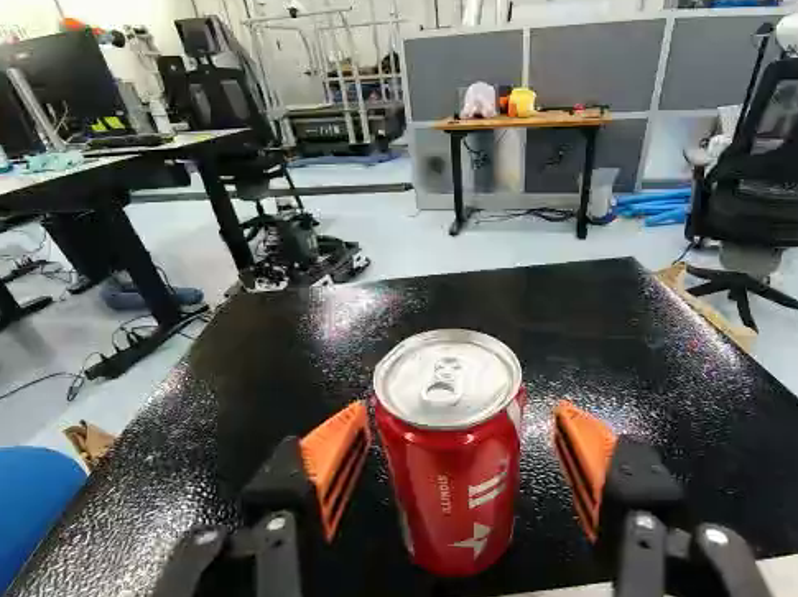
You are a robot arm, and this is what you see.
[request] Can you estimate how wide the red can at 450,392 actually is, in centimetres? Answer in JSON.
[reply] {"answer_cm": 5.0}
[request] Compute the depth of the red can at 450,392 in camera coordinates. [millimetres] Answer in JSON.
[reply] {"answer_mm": 138}
